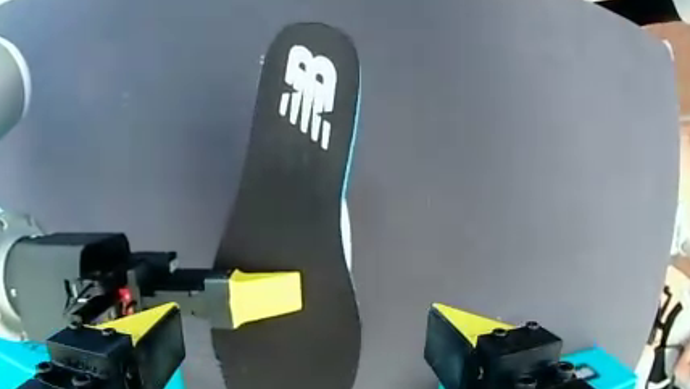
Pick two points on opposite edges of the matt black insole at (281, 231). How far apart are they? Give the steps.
Actual span ≈ 6.3 cm
Edges: (224, 231), (340, 231)
Span in the image = 340 − 224 = 116 px
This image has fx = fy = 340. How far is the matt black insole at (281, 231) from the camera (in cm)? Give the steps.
Distance = focal length × actual span / span in the image = 340 × 6.3 / 116 = 18.5 cm
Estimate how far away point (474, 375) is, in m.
0.069
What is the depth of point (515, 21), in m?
0.409
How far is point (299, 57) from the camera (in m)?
0.191
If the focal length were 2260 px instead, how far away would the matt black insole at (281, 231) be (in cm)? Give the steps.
Distance = focal length × actual span / span in the image = 2260 × 6.3 / 116 = 122.7 cm
